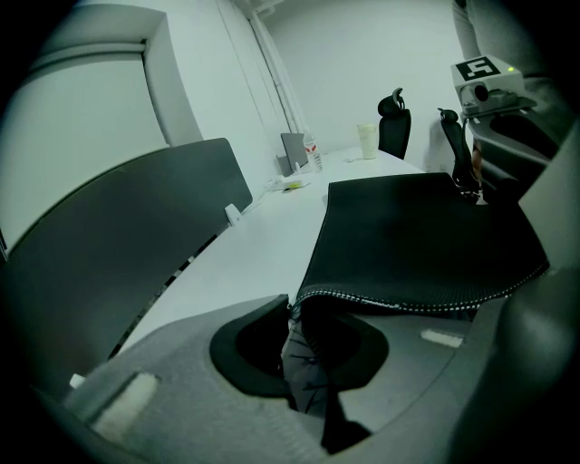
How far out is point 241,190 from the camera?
431mm

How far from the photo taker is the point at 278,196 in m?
0.502

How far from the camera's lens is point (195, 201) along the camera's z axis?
0.285m

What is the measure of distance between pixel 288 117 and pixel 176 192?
132.0 centimetres

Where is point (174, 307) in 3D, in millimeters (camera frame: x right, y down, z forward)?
(-208, 139, 178)

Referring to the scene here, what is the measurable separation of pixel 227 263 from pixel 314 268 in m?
0.169

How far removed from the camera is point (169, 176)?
225 mm

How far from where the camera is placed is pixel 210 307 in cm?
16.6

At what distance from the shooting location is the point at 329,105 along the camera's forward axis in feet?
3.752

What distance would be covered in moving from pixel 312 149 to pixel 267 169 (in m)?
0.298

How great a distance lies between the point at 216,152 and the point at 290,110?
45.55 inches

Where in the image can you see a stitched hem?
(399,304)

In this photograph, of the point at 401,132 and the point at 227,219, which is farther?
the point at 401,132

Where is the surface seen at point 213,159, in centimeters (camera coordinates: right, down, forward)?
(-21.9, -19.7, 32.7)

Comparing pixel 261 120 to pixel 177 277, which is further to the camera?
pixel 261 120

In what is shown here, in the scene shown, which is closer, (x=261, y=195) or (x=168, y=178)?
(x=168, y=178)

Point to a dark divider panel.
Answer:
[136, 226]

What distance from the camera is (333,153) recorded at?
123.4cm

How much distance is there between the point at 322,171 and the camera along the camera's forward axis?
651mm
